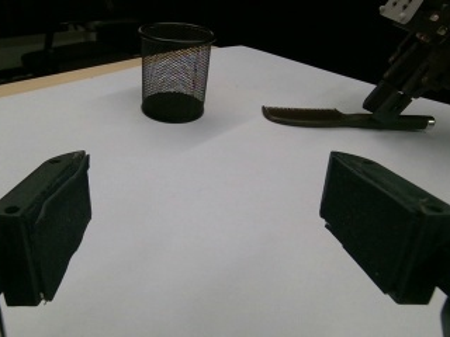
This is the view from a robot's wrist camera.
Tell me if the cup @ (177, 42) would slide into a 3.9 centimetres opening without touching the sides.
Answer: No
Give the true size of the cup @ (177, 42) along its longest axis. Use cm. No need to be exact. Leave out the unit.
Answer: 13
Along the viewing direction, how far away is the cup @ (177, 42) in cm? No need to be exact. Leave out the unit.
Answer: 32
